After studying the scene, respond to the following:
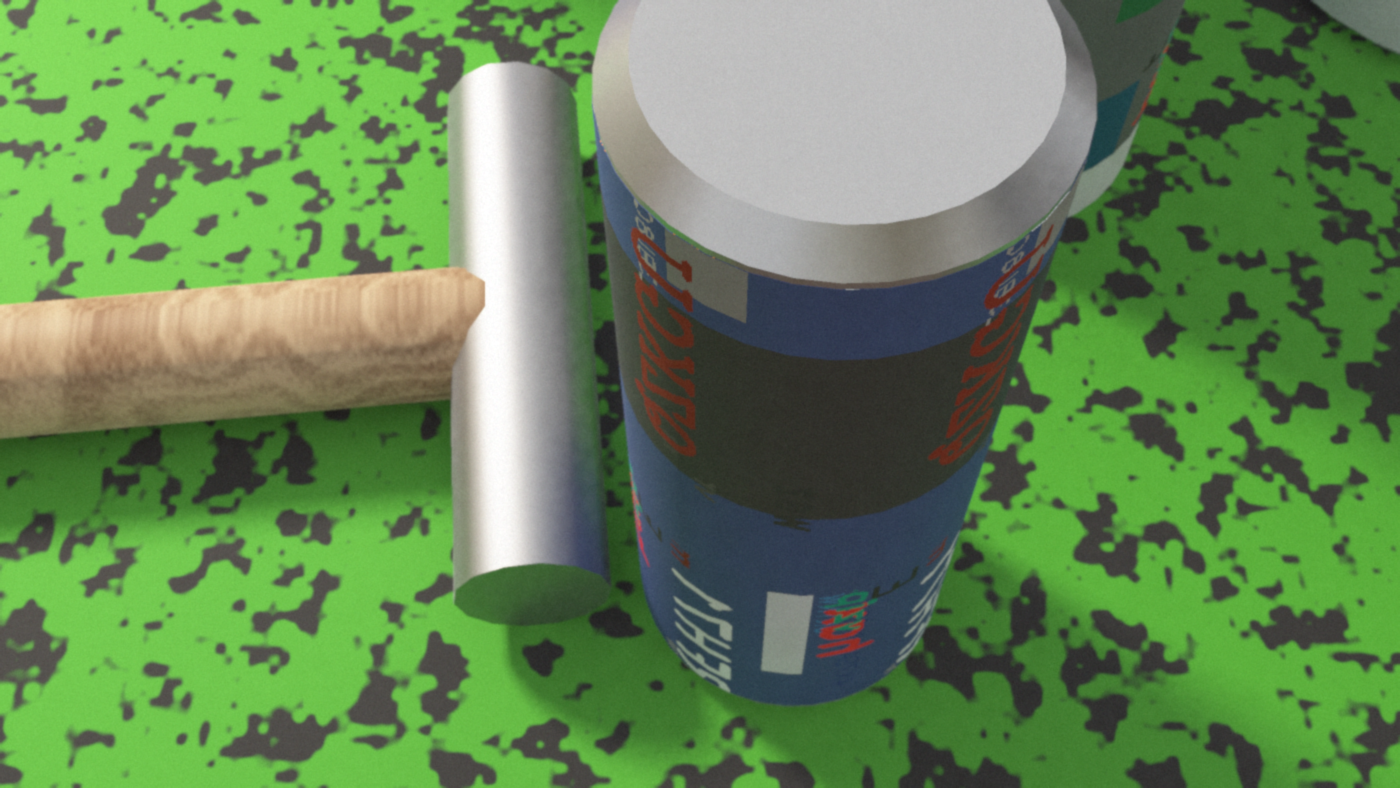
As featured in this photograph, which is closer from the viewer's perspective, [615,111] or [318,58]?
[615,111]

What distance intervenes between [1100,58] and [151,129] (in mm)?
200

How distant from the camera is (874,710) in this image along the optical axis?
0.831ft

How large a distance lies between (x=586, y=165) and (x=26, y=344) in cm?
11.7

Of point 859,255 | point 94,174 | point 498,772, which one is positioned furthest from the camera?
point 94,174

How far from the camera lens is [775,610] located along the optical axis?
21.3 centimetres

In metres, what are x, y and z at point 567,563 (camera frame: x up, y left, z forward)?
(-0.028, 0.022, 0.241)

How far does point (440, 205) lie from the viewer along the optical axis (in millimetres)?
310

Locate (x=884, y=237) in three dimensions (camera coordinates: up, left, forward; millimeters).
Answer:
(15, -18, 140)

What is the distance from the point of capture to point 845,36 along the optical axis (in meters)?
0.152

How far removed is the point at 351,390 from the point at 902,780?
0.120m

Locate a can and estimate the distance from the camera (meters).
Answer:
(823,305), 0.145 meters

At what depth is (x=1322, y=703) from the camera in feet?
0.832

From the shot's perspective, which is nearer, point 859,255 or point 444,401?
point 859,255

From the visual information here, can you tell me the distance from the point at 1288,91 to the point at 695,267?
226mm

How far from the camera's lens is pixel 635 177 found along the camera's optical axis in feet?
0.482

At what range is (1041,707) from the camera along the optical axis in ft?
0.832

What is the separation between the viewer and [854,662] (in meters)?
0.235
